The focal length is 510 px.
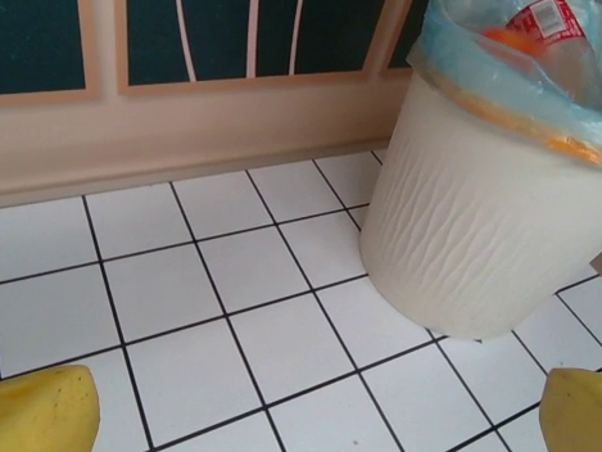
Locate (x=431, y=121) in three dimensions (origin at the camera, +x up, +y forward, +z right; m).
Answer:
(0.087, 0.415, 0.108)

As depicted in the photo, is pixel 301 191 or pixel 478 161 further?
pixel 301 191

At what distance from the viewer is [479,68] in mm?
350

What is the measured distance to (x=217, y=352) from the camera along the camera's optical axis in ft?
1.591

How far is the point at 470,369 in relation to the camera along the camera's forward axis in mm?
530

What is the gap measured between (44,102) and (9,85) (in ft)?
0.116

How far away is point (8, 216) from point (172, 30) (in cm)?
26.1

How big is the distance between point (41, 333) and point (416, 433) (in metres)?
0.352

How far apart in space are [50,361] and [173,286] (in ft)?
0.423

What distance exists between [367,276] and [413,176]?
0.548 feet

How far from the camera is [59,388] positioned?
0.276ft

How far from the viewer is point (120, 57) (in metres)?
0.520

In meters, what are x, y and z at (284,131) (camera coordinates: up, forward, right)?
(0.132, 0.704, -0.023)

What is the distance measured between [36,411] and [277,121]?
630mm

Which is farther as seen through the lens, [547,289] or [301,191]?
[301,191]

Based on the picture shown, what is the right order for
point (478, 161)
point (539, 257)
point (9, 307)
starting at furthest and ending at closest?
point (9, 307)
point (539, 257)
point (478, 161)

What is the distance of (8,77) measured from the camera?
48.7 cm

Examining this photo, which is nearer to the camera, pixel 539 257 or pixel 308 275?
pixel 539 257

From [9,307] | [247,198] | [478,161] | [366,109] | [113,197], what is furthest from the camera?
[366,109]

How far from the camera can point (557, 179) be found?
1.189ft

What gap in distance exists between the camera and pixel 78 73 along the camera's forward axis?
1.686 ft

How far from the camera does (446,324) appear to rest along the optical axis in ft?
1.760

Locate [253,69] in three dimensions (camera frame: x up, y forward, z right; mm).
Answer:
(187, 604, -57)
